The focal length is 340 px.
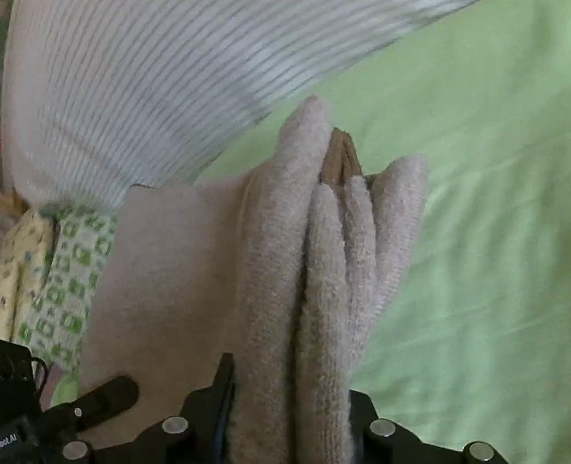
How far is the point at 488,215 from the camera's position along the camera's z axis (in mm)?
174

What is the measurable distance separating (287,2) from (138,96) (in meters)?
0.20

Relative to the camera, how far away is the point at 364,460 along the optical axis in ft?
0.21

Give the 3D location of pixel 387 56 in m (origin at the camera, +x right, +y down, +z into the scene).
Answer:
(0.084, -0.149, 0.245)

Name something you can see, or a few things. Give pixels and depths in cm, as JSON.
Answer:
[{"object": "green-patterned cloth", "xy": [62, 277], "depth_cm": 55.2}]

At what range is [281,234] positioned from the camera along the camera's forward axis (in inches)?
4.08

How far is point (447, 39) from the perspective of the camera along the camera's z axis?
20.6 cm

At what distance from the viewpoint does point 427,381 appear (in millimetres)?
163

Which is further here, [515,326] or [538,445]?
[515,326]

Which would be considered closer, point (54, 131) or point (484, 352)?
point (484, 352)

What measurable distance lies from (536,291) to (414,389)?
0.291ft

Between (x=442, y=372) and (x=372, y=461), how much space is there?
118 millimetres

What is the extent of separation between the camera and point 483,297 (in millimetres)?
161

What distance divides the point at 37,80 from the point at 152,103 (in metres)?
0.17

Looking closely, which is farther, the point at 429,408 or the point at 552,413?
the point at 429,408

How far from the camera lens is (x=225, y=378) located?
0.09m

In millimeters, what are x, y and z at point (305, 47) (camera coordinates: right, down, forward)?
(18, -164, 264)

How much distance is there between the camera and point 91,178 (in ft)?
1.47
